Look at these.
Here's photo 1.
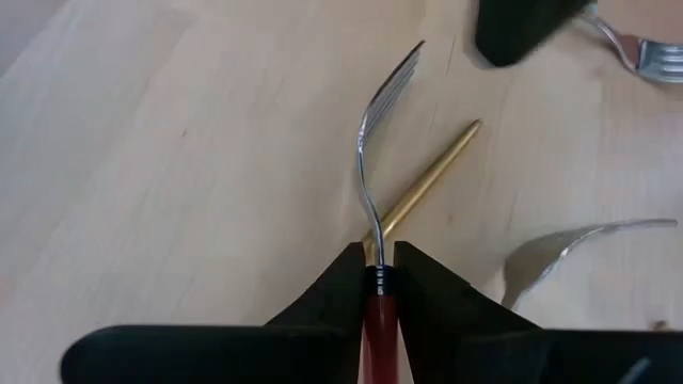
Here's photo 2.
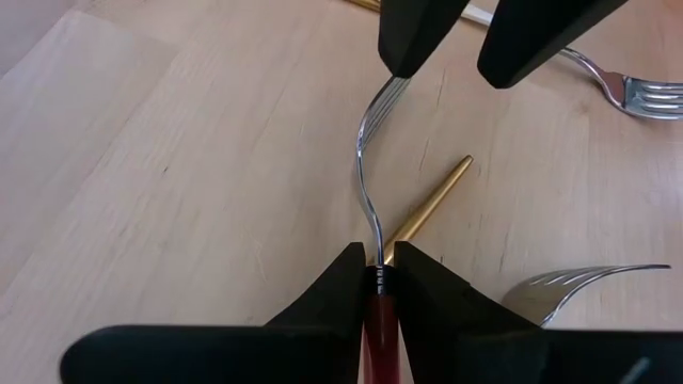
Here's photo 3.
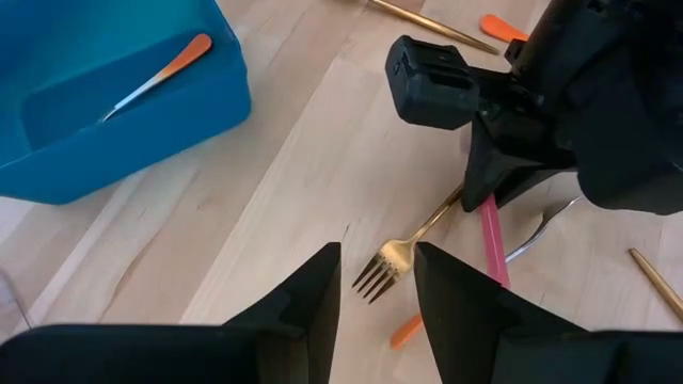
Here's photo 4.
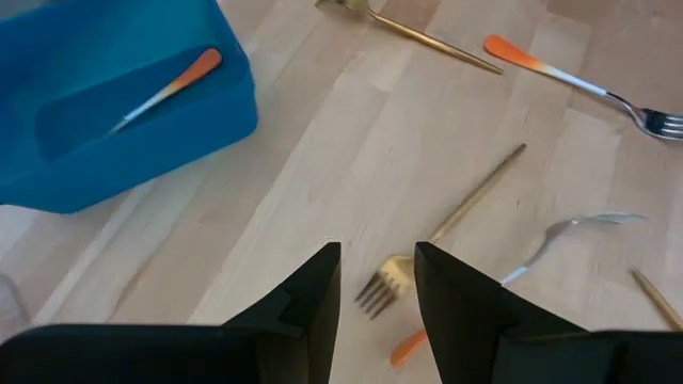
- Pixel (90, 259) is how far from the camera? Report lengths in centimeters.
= 24.3
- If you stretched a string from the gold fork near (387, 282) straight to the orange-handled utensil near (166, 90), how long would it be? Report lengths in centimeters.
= 23.6
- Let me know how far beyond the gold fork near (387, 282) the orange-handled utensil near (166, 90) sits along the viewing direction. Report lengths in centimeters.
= 4.8
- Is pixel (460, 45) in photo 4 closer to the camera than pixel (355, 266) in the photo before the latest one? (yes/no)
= no
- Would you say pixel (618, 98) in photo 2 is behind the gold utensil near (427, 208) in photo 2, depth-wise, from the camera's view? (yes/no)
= yes
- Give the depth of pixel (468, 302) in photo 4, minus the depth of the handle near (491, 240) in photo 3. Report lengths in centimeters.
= -15.5
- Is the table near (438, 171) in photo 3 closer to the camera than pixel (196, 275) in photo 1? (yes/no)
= no
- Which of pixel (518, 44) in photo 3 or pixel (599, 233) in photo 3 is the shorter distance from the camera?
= pixel (518, 44) in photo 3
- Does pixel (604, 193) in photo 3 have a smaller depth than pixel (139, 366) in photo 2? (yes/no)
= no
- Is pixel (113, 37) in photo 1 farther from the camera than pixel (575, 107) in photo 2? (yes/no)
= no
